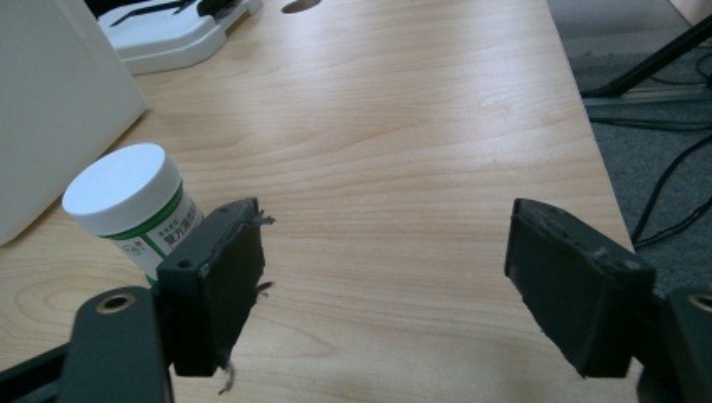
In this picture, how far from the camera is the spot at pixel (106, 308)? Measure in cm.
Approximately 6.3 centimetres.
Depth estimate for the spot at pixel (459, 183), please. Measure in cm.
Approximately 16.9 centimetres.
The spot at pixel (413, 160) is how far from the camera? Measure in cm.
Approximately 18.8 centimetres.
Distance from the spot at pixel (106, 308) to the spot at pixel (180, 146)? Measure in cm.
Approximately 21.1 centimetres.
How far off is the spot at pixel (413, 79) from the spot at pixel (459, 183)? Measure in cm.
Approximately 10.8 centimetres.
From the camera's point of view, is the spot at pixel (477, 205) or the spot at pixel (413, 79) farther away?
The spot at pixel (413, 79).
